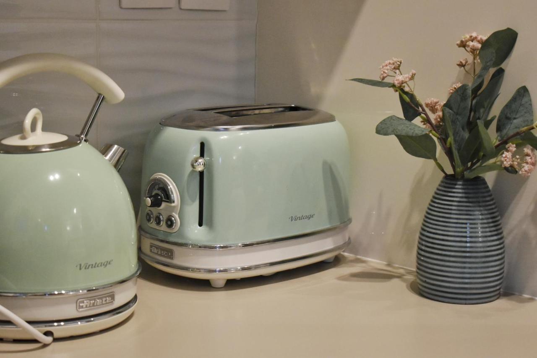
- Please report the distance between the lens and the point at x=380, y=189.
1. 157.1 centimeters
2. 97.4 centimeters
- 1. 157.1 centimeters
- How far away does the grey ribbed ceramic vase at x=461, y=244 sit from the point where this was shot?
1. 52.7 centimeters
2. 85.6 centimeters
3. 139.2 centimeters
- 3. 139.2 centimeters
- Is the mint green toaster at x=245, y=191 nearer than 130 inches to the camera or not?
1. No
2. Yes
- 2. Yes
